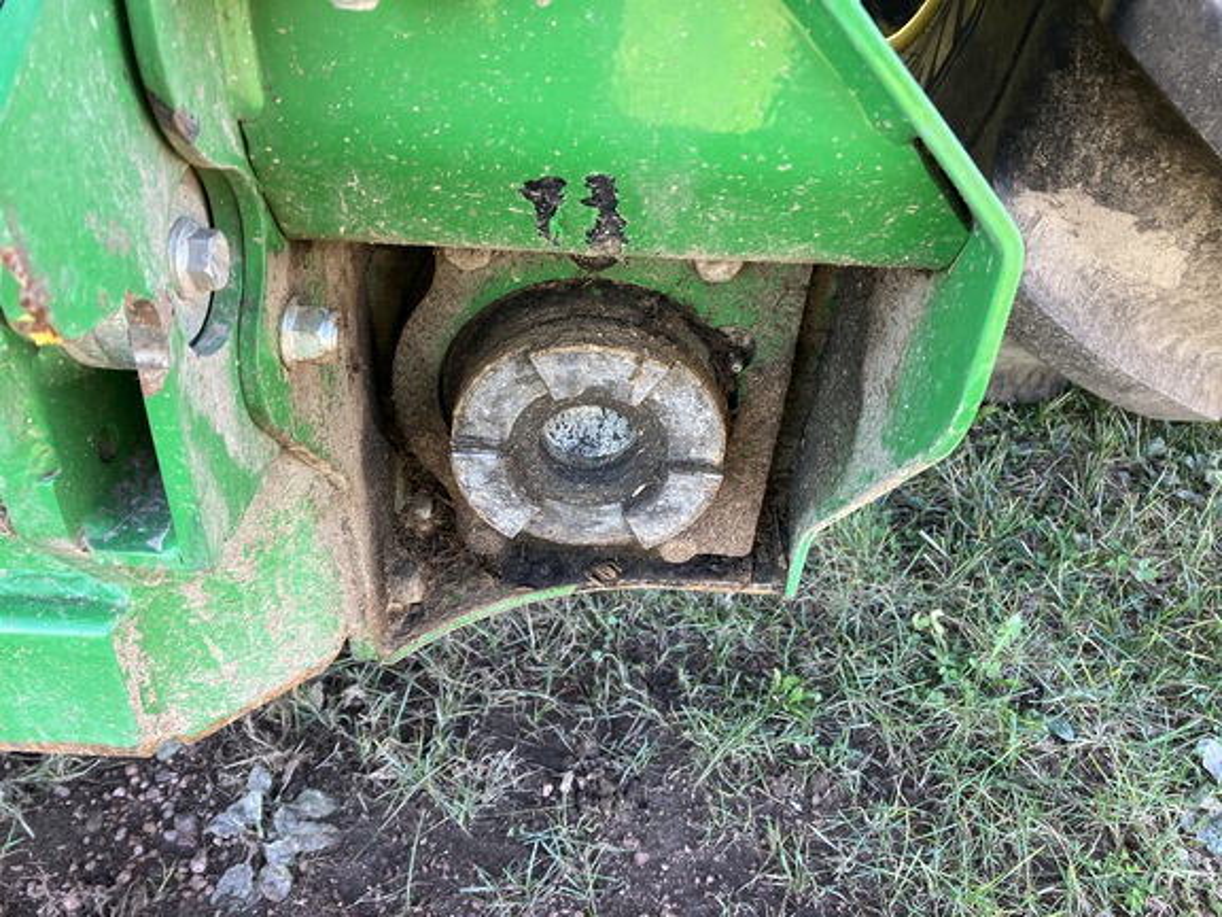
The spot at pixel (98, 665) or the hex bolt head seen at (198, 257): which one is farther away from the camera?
The spot at pixel (98, 665) is further away.
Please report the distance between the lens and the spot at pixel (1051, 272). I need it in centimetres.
About 87.1 centimetres from the camera.
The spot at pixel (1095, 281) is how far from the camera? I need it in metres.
Looks like 0.875 metres.
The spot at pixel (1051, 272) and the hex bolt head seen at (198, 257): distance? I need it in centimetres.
Best guess: 44.8 centimetres.
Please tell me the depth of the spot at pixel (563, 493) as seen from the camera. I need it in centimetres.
Estimated at 87.0 centimetres.
